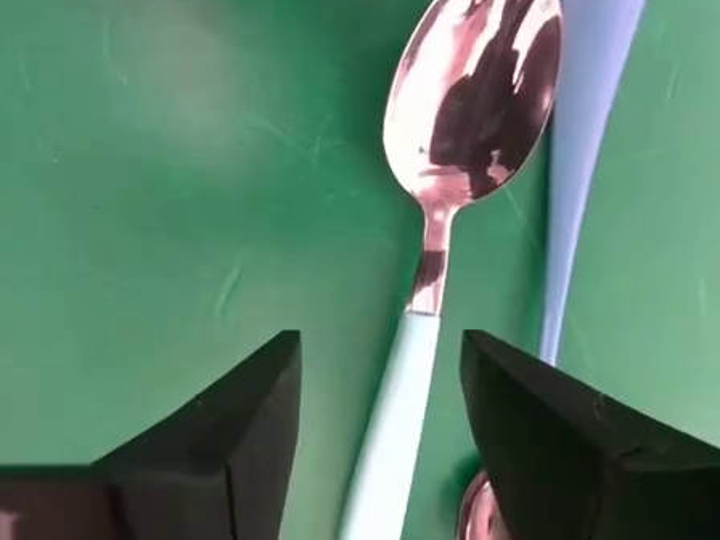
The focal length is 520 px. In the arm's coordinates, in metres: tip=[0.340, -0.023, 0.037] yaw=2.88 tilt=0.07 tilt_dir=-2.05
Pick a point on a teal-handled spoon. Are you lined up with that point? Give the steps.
Teal-handled spoon: pixel (452, 179)
Going straight down, the gripper lands at: (380, 290)
Gap right in the image ≈ 0.016 m
Gap up in the image ≈ 0.033 m
Image right, in the arm's axes = (cos(yaw), sin(yaw)) = (cos(2.88), sin(2.88)) = (-0.966, 0.259)
Image up, in the arm's axes = (-sin(yaw), cos(yaw)) = (-0.259, -0.966)
Move = gap right × image right + gap up × image up = 0.016 × (-0.966, 0.259) + 0.033 × (-0.259, -0.966) = (-0.024, -0.028) m
New position = tip + move = (0.340, -0.023) + (-0.024, -0.028) = (0.316, -0.051) m
Length of the move = √((-0.024)² + (-0.028)²) = 0.037 m
Lined up (within 0.02 m)? 0.037 ≥ 0.02, so no
